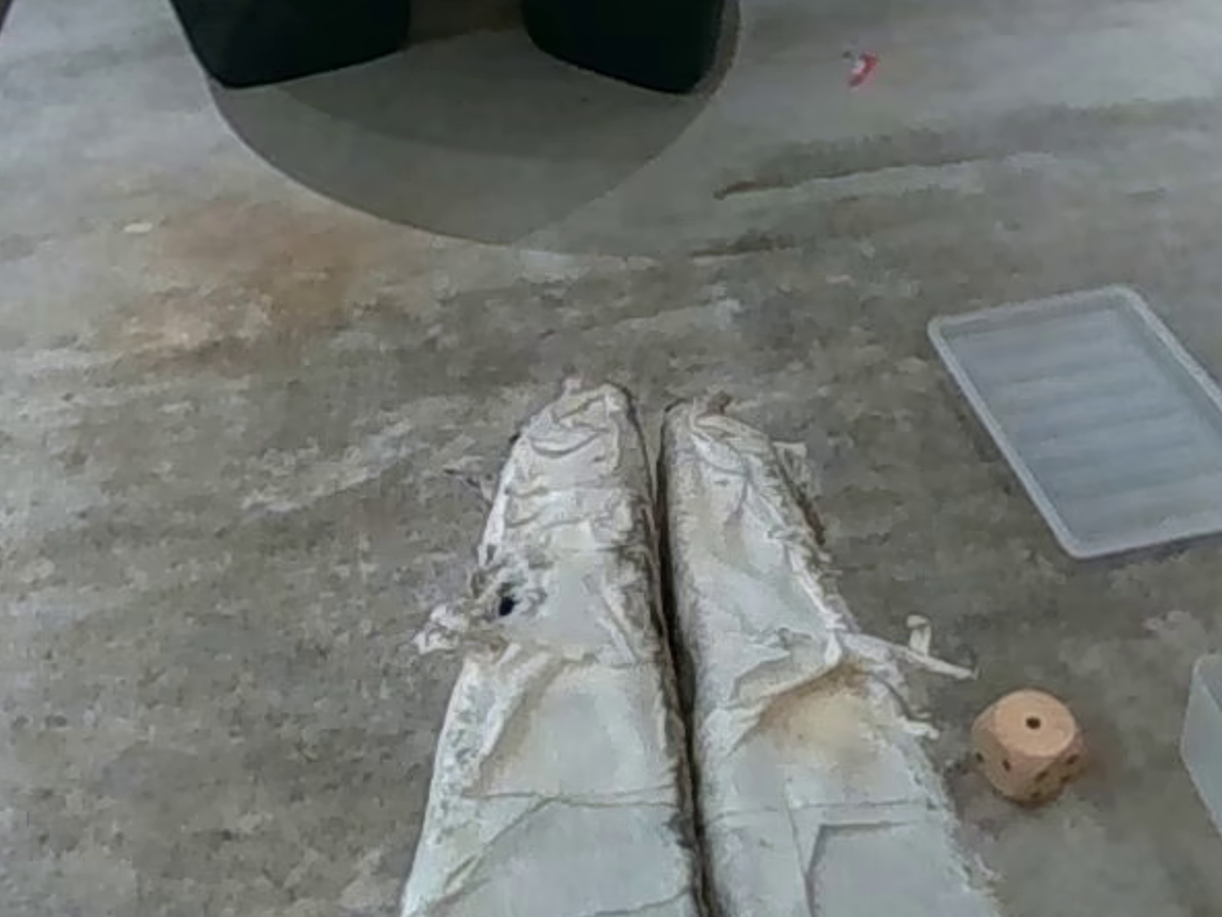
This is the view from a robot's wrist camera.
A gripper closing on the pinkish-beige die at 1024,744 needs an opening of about seven centimetres.
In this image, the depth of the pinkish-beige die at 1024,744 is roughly seventy-nine centimetres.
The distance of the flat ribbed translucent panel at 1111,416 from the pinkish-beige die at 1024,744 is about thirty-seven centimetres.
